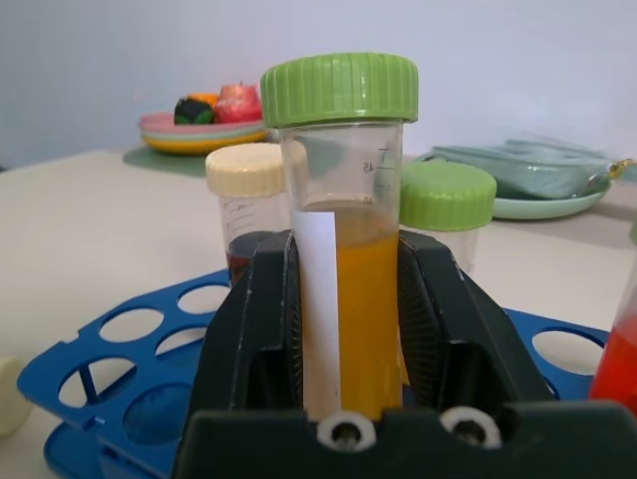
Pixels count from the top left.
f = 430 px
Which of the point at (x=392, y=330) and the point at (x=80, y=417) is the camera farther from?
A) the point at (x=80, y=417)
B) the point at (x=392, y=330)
A)
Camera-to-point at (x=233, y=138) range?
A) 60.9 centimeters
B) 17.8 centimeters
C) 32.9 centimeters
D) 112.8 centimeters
A)
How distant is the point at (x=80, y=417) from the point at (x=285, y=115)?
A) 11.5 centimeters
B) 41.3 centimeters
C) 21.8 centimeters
A)
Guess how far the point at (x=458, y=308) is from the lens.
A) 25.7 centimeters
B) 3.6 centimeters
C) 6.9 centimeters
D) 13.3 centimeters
C)
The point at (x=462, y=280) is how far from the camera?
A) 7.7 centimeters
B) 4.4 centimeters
A)
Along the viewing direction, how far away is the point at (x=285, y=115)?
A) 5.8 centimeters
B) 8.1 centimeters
B)
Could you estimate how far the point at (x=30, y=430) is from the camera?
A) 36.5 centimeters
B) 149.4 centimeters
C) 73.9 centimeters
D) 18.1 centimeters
D)
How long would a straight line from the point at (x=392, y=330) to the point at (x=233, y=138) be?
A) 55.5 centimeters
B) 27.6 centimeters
A)
